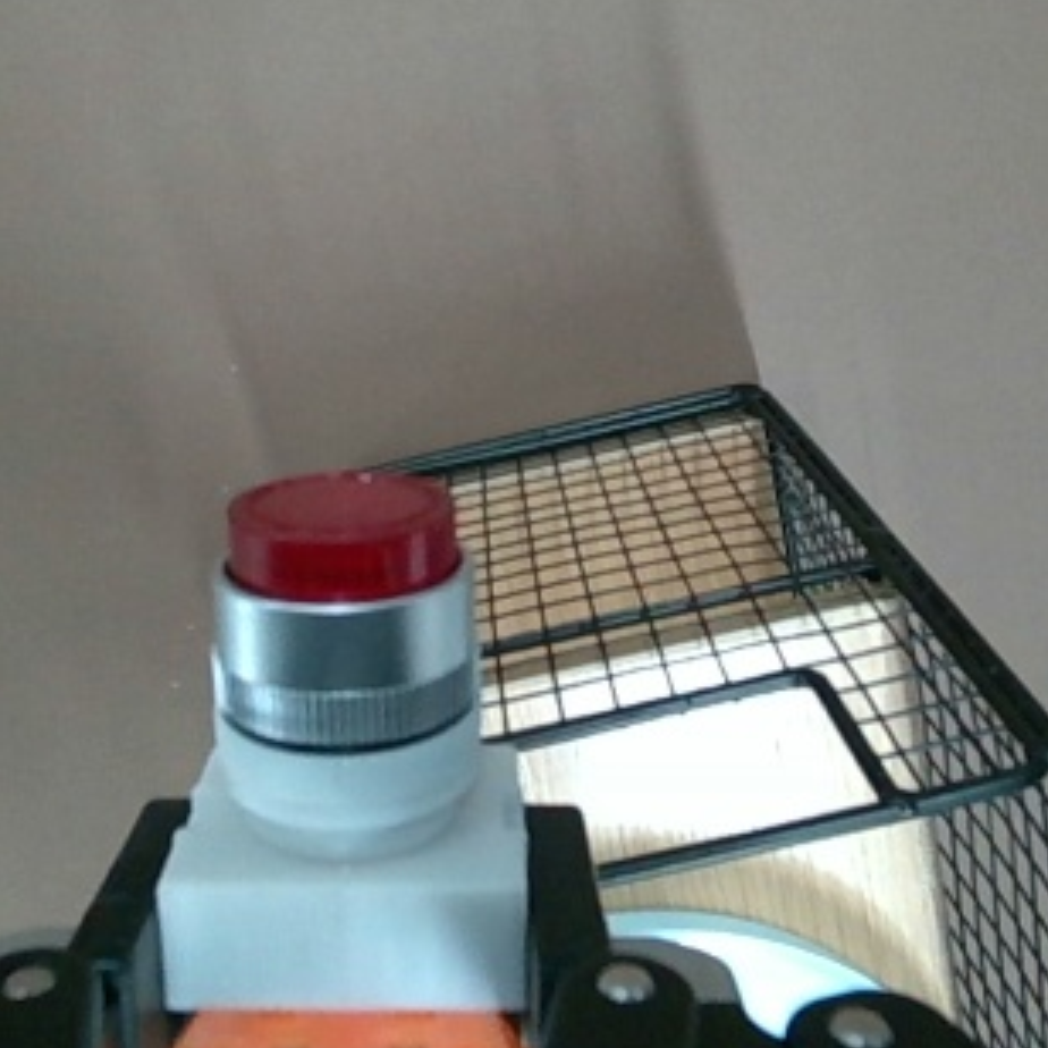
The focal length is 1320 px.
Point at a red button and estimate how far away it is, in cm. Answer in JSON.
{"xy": [314, 539], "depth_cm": 12.8}
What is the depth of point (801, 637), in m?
0.308
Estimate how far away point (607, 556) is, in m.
0.377
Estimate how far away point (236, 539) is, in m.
0.133
